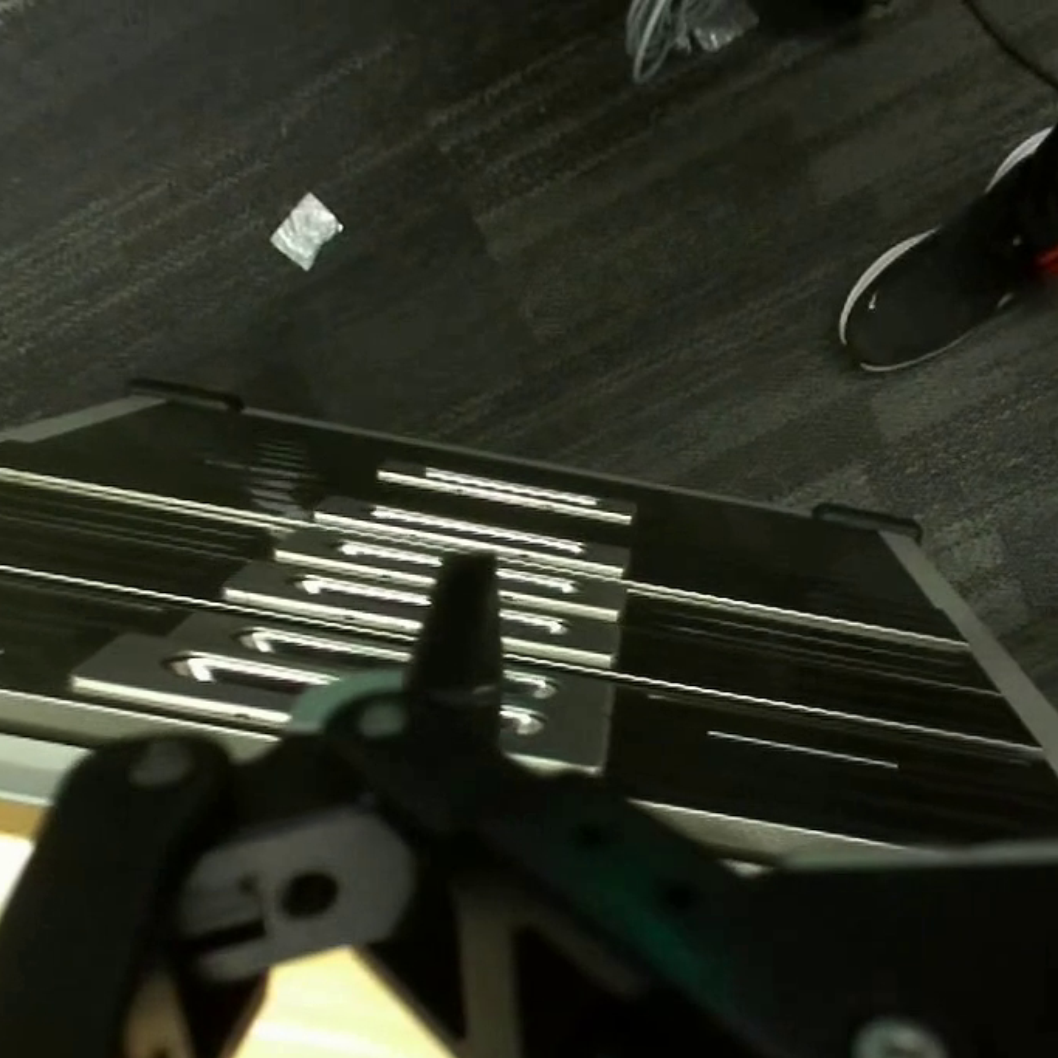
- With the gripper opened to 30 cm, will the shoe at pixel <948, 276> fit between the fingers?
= Yes
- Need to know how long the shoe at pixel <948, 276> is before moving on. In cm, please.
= 18.8
